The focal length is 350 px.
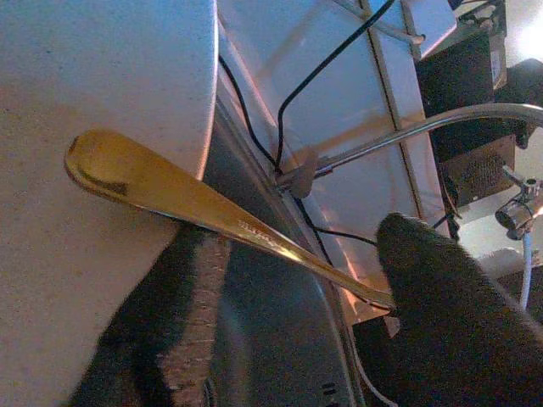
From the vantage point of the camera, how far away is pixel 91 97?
103 mm

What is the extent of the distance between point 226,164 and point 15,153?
12.87 inches

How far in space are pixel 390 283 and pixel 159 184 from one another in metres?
0.063

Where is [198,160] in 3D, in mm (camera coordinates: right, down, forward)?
(-21, -13, 99)

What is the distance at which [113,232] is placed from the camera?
88 millimetres

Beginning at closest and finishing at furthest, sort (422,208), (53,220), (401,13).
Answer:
1. (53,220)
2. (401,13)
3. (422,208)

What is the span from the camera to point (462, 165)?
578mm

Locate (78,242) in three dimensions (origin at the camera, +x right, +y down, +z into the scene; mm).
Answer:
(-49, 10, 87)

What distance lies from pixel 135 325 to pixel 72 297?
30 millimetres

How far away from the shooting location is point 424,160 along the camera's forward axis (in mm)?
533

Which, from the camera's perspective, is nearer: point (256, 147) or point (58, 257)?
point (58, 257)

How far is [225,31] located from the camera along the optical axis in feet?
1.363

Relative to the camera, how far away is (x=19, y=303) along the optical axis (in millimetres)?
81

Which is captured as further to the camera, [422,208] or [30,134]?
[422,208]

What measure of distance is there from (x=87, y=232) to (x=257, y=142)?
0.383m

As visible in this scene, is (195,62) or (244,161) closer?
(195,62)

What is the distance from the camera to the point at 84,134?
0.080m

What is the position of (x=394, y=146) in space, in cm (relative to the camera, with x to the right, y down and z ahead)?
(18.7, -8.9, 52.4)

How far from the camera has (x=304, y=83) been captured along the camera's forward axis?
0.393 metres

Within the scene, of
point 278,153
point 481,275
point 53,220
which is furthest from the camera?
point 278,153

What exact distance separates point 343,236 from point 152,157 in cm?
58.0

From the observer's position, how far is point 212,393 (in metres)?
0.493

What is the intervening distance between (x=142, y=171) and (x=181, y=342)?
0.040m
